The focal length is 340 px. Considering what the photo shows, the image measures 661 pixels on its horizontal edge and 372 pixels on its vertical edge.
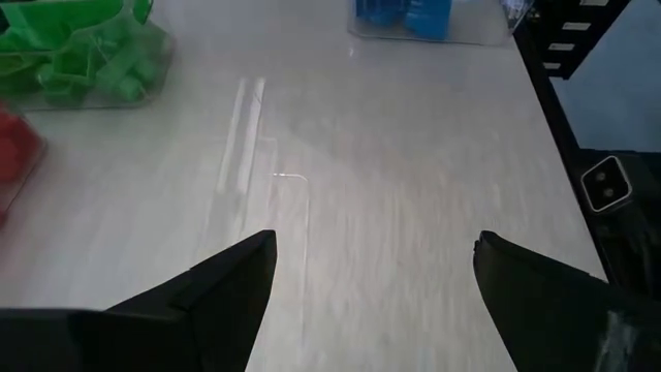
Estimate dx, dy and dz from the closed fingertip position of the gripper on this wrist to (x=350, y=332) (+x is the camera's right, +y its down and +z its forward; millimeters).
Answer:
(4, 96, 159)

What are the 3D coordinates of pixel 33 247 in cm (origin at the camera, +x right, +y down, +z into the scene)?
(-27.3, 5.3, 30.1)

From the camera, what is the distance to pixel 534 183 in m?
0.35

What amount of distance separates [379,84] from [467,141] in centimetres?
13.1

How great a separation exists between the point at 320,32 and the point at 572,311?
48.9 centimetres

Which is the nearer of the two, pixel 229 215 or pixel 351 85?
pixel 229 215

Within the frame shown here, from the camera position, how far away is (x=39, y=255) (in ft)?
0.97

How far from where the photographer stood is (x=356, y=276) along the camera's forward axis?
0.961ft

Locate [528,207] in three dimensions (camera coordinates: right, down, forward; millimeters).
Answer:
(195, 18, 334)

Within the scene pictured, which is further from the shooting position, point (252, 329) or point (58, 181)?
point (58, 181)

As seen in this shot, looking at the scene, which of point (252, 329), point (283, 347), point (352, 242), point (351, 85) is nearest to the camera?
point (252, 329)

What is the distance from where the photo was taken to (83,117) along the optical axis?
15.18 inches

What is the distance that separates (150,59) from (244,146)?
0.16 meters

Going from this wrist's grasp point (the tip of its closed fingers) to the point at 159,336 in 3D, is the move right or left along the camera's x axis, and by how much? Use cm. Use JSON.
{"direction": "left", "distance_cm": 3.7}

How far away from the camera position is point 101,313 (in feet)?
0.14

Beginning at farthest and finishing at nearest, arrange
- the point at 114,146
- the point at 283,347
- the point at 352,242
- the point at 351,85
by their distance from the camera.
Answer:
the point at 351,85, the point at 114,146, the point at 352,242, the point at 283,347

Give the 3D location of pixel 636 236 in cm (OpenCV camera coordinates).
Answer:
(26.8, 4.1, 29.2)

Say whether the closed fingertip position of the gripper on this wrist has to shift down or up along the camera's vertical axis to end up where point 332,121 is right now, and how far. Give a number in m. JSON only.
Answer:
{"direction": "up", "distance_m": 0.098}

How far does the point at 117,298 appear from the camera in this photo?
0.28 metres

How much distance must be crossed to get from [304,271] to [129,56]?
29.8 centimetres

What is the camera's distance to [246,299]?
0.08m

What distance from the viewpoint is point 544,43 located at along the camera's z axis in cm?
59.4

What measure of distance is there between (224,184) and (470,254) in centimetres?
24.7

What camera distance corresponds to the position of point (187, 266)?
0.29 meters

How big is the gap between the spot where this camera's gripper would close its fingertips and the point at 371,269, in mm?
195

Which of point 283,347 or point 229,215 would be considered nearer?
point 283,347

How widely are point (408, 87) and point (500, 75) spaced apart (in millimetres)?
128
